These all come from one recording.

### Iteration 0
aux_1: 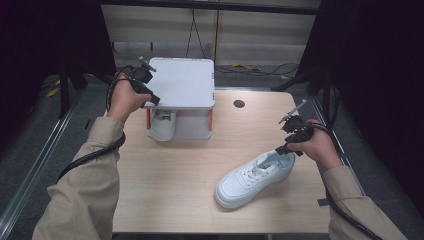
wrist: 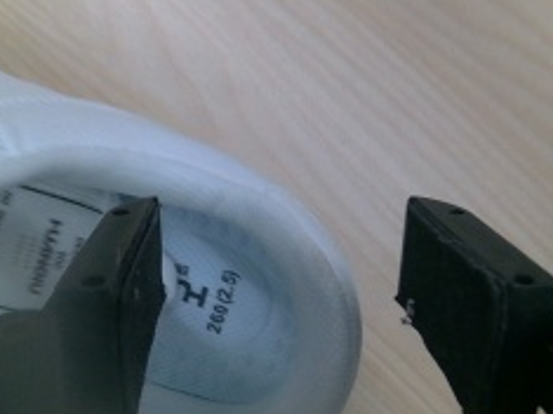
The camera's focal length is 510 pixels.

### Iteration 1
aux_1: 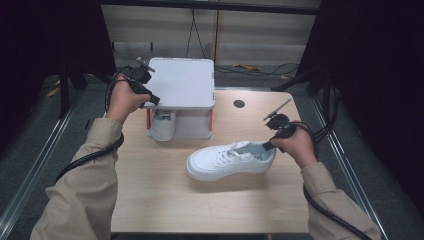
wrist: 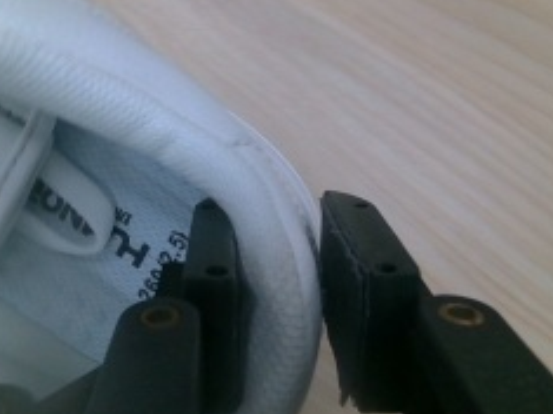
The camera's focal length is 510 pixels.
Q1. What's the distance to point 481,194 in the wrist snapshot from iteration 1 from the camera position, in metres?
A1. 0.205 m, roughly.

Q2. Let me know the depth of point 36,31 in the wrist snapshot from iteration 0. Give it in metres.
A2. Close to 0.203 m.

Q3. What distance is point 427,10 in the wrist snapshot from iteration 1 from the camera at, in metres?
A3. I'd estimate 0.203 m.

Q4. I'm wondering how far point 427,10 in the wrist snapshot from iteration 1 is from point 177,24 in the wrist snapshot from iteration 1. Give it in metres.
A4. About 0.097 m apart.

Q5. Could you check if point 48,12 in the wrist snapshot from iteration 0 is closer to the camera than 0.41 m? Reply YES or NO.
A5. YES

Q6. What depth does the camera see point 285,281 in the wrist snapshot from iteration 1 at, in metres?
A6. About 0.091 m.

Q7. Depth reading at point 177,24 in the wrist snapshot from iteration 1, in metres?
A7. Its depth is about 0.198 m.

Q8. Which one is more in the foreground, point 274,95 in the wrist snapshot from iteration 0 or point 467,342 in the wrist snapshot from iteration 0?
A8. Point 467,342 in the wrist snapshot from iteration 0 is closer.

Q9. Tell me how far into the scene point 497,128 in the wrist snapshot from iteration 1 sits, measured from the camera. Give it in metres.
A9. Somewhere near 0.205 m.

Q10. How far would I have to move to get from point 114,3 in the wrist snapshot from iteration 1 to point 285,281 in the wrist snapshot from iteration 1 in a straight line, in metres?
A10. Straight line: 0.156 m.

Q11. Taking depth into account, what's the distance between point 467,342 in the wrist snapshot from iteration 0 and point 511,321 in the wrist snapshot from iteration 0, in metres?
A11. roughly 0.010 m

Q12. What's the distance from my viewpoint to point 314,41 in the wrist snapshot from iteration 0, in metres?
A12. Close to 0.219 m.

